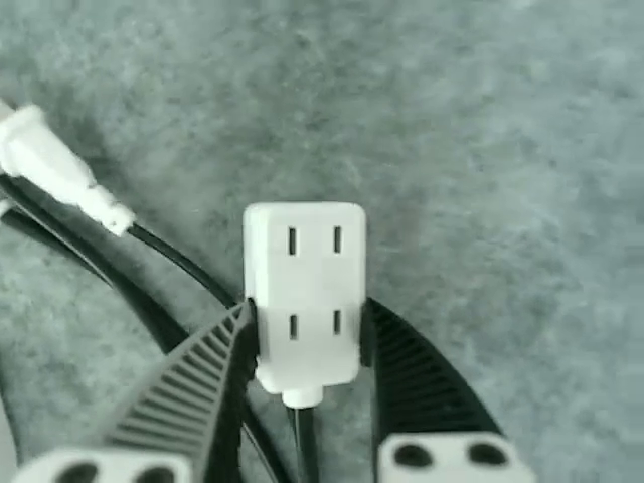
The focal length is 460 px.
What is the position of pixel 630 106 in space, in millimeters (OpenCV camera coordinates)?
(86, -35, 123)

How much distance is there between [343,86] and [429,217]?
1.73 inches

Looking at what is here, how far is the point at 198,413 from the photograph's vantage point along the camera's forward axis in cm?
8.5

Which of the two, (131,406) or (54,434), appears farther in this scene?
(54,434)

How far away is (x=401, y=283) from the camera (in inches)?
5.21

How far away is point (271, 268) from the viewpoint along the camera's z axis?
0.11 m

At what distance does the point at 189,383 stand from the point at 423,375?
4.8 cm

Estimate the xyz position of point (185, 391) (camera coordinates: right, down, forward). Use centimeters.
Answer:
(-2.5, 3.0, 9.0)

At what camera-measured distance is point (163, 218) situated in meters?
0.14

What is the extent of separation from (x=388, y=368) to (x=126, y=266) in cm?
8.6

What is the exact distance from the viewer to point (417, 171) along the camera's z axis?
5.05 inches

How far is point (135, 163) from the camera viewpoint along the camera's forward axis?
0.14 m

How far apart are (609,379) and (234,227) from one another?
0.12m

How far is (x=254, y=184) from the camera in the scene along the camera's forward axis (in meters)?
0.13

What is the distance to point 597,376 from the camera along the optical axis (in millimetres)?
134

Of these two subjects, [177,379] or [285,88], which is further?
[285,88]

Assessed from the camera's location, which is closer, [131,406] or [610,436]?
[131,406]
